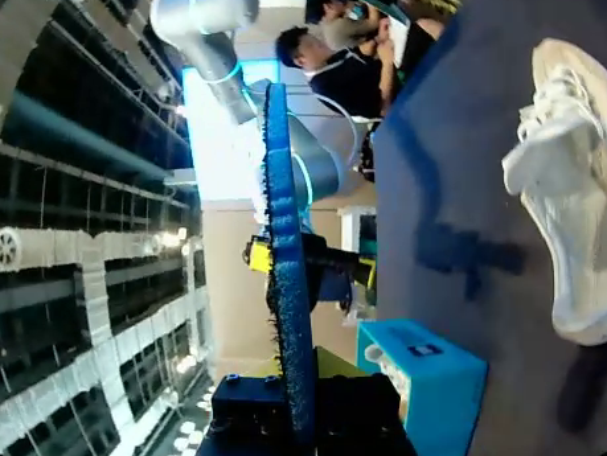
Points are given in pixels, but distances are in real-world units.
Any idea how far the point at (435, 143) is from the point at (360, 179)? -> The distance is about 1.72 m.
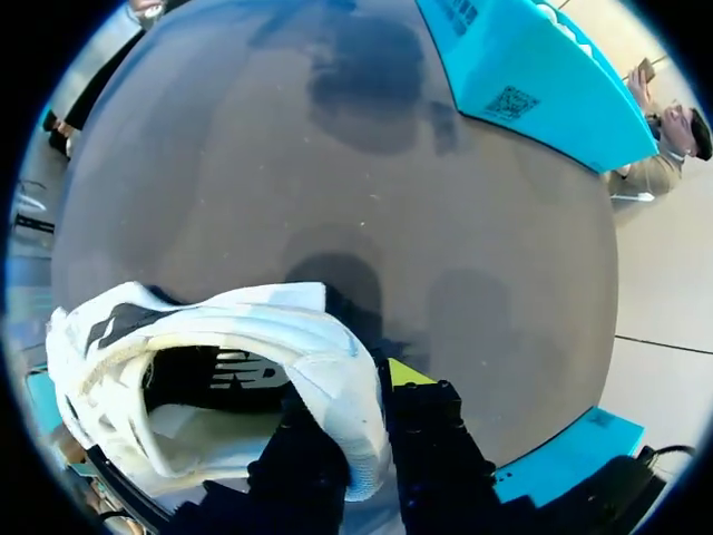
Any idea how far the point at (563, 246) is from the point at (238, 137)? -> The distance is about 0.34 m.
